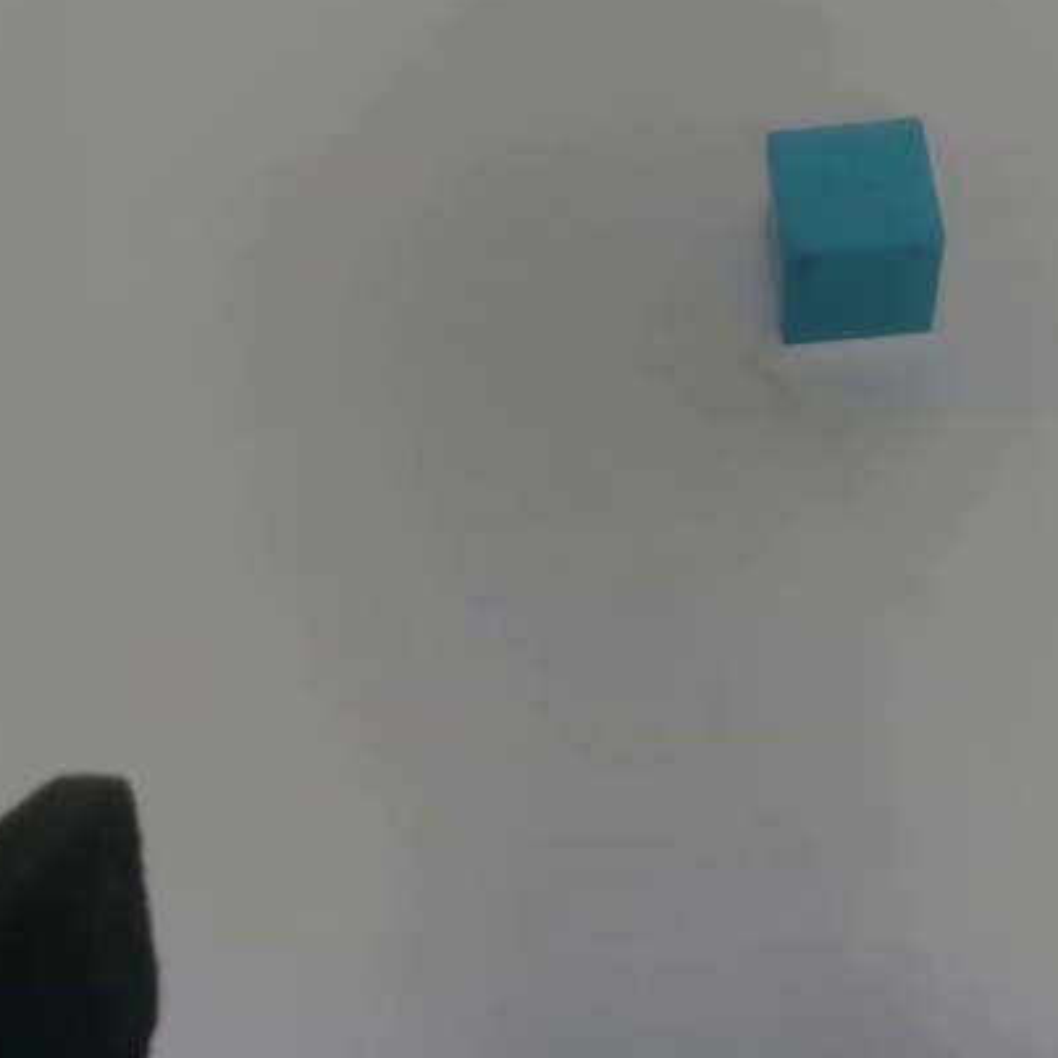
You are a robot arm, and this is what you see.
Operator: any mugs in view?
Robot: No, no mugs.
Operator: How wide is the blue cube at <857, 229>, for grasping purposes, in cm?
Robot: Best guess: 4 cm.
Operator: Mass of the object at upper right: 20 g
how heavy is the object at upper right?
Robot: It has a mass of 20 g.
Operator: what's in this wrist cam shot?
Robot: A teal-blue block sits on a plain grey surface toward the upper right, with a dark, blurry gripper-like shape poking in at the lower left.
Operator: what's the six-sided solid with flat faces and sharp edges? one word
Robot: Cube
